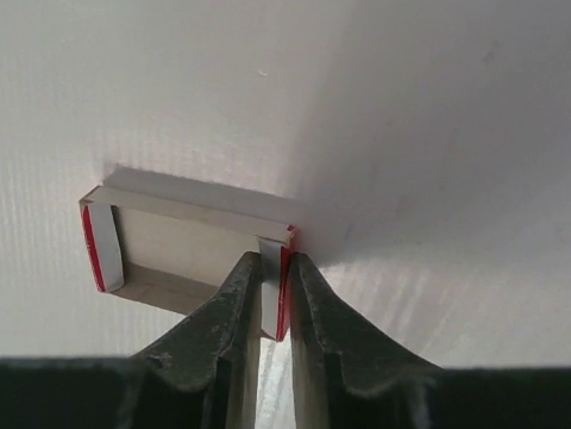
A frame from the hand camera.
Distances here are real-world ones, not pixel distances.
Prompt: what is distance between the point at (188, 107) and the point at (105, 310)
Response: Estimated: 100 millimetres.

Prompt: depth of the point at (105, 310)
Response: Roughly 199 millimetres from the viewpoint.

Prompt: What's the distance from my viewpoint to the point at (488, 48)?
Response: The depth is 107 millimetres.

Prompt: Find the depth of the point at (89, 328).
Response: I'd say 209 millimetres.

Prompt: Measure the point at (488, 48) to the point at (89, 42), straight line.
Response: They're about 102 millimetres apart.

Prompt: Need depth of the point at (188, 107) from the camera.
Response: The point at (188, 107) sits about 139 millimetres away.

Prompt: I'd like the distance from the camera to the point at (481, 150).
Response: The depth is 119 millimetres.

